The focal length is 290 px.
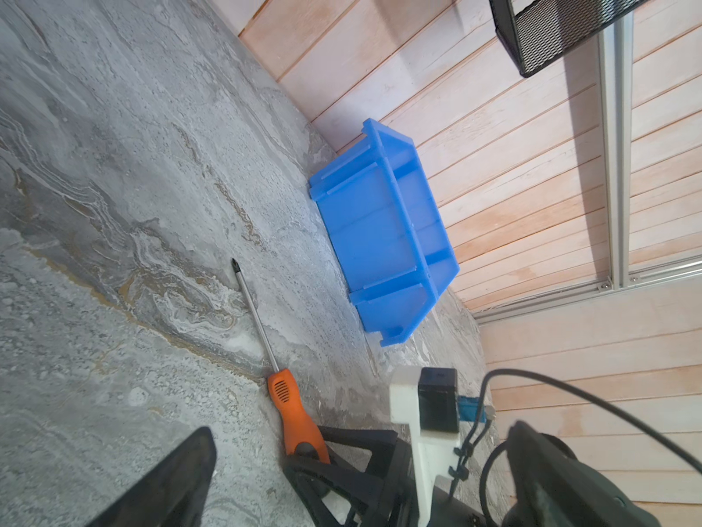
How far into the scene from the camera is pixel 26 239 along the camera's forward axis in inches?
6.36

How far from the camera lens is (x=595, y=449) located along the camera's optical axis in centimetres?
65.6

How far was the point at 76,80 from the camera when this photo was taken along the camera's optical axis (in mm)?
206

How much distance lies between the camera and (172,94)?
0.861 feet

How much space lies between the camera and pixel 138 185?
0.216 metres

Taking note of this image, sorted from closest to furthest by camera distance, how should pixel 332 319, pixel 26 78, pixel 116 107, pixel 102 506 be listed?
pixel 102 506
pixel 26 78
pixel 116 107
pixel 332 319

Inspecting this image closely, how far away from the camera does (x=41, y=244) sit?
165 mm

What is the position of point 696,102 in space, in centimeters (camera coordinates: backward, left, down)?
(-43.2, -52.4, -22.8)

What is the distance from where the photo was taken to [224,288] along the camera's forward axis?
0.245 m

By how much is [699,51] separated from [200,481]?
0.675m

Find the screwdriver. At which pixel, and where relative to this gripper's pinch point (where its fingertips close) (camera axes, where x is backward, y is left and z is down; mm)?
(285, 401), offset (-146, 55, 51)

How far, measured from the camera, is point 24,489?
135 millimetres

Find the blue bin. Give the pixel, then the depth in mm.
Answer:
[376, 229], 346 mm

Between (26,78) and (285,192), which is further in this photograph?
(285,192)

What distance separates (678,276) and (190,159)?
3.371ft

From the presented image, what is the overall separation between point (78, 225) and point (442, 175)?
51.5cm

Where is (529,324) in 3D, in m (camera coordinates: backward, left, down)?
(-0.850, -0.532, 0.170)

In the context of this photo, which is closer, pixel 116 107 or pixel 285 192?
pixel 116 107

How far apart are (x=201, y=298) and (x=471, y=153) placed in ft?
1.585
